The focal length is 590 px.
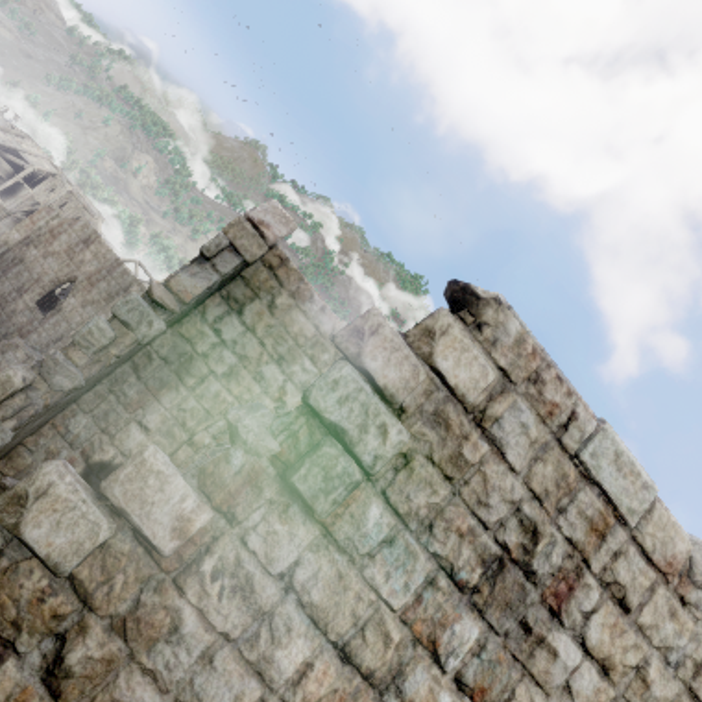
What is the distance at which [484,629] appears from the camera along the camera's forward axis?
14.4 feet

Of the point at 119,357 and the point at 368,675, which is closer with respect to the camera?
the point at 368,675

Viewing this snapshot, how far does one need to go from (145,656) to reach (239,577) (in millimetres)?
652

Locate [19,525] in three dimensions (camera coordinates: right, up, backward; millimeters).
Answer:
(-1836, -945, -3594)

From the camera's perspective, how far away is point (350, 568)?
13.6 feet

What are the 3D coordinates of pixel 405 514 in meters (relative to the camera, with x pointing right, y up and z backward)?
(0.39, -1.09, -4.22)

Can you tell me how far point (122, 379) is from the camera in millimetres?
9013

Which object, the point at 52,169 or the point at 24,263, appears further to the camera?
the point at 52,169

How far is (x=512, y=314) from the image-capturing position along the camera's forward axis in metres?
4.40

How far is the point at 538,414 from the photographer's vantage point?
4.46 m

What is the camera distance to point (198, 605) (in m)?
3.91

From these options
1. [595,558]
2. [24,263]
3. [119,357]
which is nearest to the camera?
[595,558]

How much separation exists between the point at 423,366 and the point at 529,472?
1.13 m

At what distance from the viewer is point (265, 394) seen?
9.52m

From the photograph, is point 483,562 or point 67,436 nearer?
point 483,562

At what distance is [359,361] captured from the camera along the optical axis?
4.06 metres

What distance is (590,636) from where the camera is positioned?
460 cm

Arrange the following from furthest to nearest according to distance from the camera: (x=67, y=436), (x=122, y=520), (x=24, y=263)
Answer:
(x=24, y=263) > (x=67, y=436) > (x=122, y=520)

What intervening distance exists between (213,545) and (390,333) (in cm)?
173

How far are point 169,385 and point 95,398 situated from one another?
101 cm

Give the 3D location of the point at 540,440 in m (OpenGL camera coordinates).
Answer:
(1.42, -0.65, -4.47)

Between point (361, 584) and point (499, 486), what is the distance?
3.84 feet

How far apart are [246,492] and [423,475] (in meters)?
1.20
